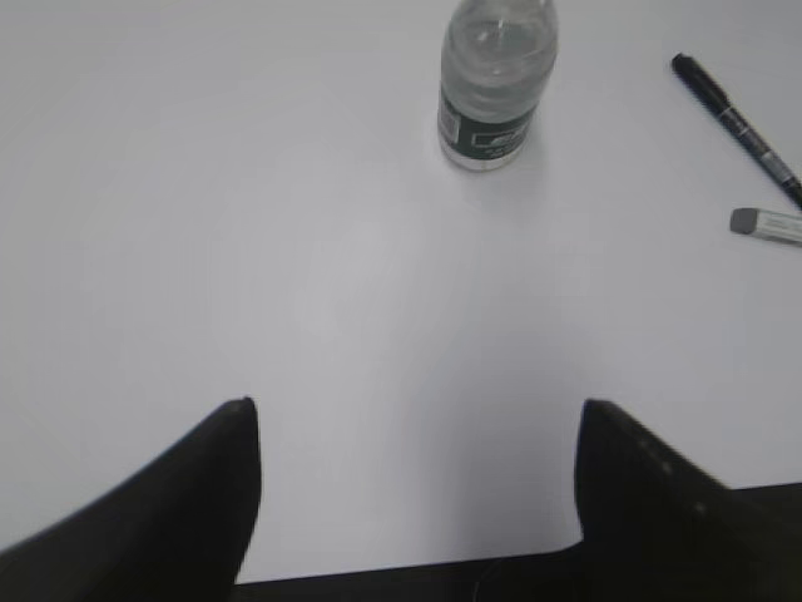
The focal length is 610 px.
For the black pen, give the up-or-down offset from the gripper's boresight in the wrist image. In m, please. Up: 0.057 m.
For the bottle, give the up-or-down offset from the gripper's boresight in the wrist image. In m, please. Up: 0.073 m.
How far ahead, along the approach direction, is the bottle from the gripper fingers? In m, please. 0.210 m.
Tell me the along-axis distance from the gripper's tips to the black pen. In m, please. 0.336 m.
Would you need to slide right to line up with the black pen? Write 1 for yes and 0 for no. 1
